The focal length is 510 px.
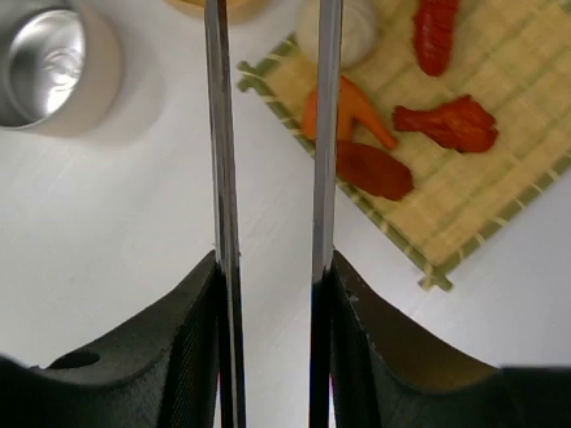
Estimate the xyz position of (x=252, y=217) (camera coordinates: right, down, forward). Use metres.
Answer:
(-0.026, 0.003, 0.402)

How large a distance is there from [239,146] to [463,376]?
0.349m

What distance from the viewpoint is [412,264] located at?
38.4 centimetres

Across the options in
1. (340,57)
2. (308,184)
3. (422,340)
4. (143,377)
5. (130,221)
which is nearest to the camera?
(143,377)

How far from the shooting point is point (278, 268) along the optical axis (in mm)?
401

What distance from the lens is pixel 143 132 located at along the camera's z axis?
1.361 feet

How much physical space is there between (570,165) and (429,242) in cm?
11.2

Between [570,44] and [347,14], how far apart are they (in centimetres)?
16.2

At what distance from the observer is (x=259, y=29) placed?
1.297 ft

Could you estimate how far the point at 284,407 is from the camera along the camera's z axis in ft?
1.328

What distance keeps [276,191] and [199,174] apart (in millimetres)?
64

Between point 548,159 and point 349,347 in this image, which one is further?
point 548,159

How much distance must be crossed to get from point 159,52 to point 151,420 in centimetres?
38.9

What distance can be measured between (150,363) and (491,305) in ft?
1.152

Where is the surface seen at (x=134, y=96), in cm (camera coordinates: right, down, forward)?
(-12.4, -9.6, 41.5)

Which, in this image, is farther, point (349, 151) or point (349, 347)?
point (349, 151)

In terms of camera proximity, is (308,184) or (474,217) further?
(308,184)

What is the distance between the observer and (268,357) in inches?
15.95

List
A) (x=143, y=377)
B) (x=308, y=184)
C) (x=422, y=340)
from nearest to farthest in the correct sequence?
(x=143, y=377), (x=422, y=340), (x=308, y=184)

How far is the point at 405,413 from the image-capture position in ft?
0.192

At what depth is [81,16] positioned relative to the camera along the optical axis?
0.359 metres

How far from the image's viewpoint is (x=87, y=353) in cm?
7.9

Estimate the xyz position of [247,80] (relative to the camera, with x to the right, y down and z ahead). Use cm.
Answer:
(-2.8, -9.9, 37.2)
